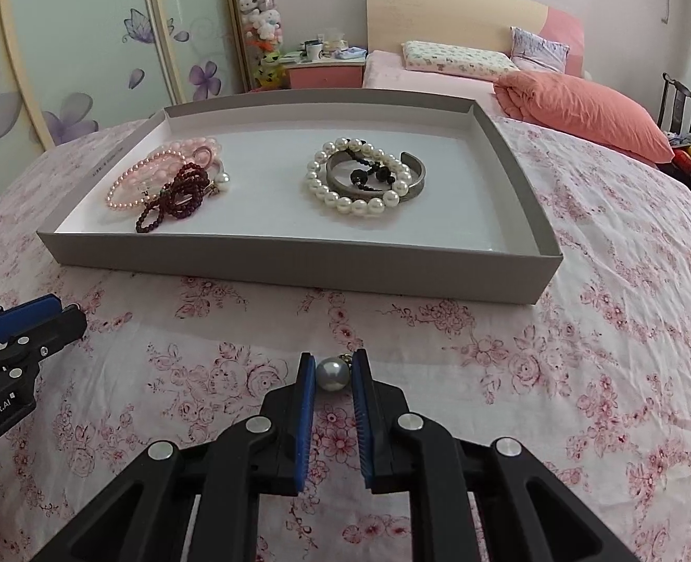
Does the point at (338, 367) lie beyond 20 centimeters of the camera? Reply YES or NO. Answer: NO
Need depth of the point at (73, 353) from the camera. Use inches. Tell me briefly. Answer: The distance from the camera to the point at (73, 353) is 5.2 inches.
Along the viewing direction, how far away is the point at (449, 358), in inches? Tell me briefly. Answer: The camera sees the point at (449, 358) at a depth of 5.2 inches.
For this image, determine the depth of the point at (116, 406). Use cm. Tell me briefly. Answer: The camera sees the point at (116, 406) at a depth of 11.5 centimeters.
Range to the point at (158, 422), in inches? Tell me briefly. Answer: The distance between the lens and the point at (158, 422) is 4.4 inches.
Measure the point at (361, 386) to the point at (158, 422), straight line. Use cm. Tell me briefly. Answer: Going straight from the point at (361, 386) to the point at (158, 422) covers 9.2 centimeters.
